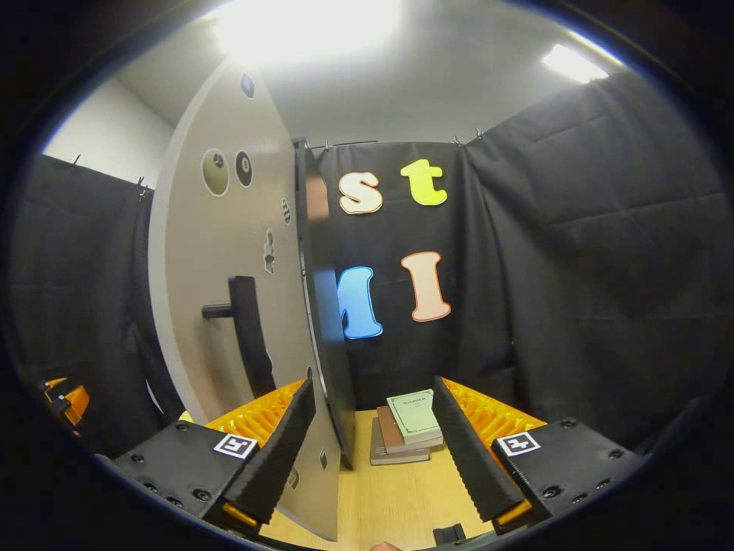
the point at [436, 283]/the point at [314, 245] farther from lens ... point at [436, 283]
the point at [249, 252]/the point at [267, 206] farther from lens ... point at [267, 206]
the point at [411, 409]/the point at [476, 147] farther from lens ... point at [476, 147]
distance camera to the point at [172, 310] (inches) ... 4
3D distance between the point at [411, 409] and the point at [436, 283] (inches) ... 20
the point at [172, 310] / the point at [314, 245] distance (inches) ... 15
